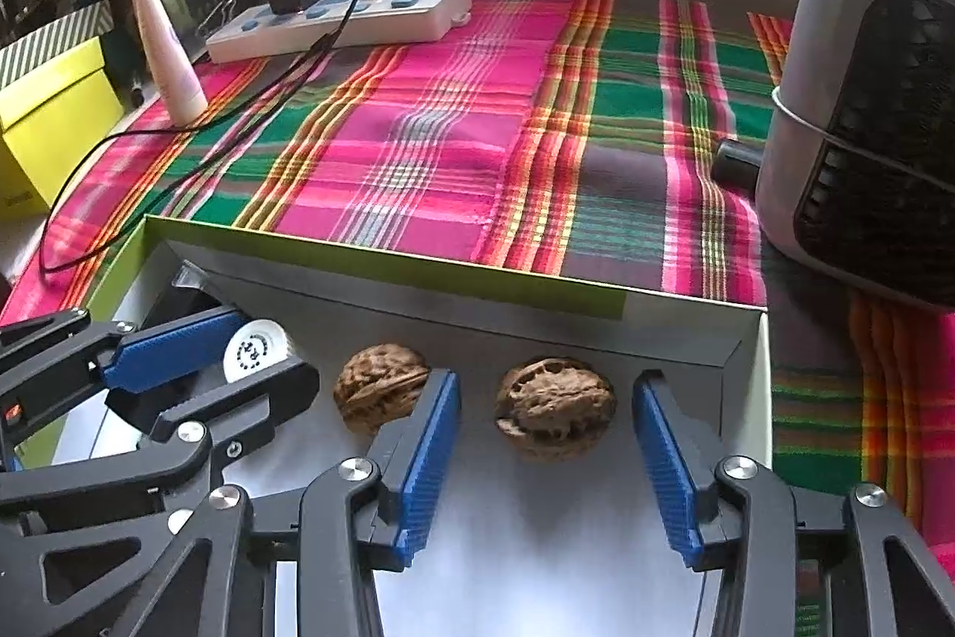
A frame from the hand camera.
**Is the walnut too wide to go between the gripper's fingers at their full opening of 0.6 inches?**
yes

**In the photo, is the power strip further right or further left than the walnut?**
left

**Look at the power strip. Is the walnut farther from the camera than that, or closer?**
closer

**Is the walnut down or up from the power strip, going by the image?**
down

